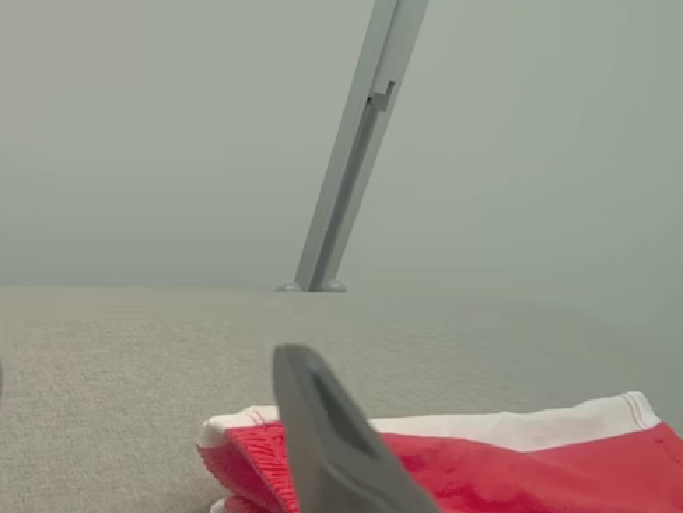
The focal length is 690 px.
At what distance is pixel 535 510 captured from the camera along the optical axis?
315 millimetres

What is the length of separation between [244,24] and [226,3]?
0.095 feet

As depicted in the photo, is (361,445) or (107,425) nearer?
(361,445)

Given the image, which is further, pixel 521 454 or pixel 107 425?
pixel 521 454

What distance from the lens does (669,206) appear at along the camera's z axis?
1.16 m

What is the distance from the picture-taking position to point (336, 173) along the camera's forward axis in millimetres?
856

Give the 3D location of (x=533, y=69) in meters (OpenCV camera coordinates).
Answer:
(0.221, -0.222, 0.935)

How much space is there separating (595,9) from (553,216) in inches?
10.53

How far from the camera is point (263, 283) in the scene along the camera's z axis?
863mm

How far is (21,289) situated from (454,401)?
27.6cm

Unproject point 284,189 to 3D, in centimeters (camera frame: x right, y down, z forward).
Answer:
(-6.6, -7.7, 82.2)

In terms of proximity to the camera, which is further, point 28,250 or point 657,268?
point 657,268

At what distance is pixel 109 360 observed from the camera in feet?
1.15

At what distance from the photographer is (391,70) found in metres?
0.84

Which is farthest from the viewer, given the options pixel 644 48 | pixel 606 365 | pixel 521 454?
pixel 644 48

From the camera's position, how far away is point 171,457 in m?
0.29

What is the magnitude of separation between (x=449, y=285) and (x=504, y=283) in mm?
101

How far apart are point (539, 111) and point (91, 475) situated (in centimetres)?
82.4

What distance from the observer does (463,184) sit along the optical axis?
962mm

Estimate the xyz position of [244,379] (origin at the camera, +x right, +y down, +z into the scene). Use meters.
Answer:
(-0.052, 0.067, 0.375)

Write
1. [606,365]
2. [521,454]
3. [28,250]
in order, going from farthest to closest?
[28,250] → [606,365] → [521,454]

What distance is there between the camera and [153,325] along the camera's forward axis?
410 mm

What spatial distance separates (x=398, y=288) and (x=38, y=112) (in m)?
0.54
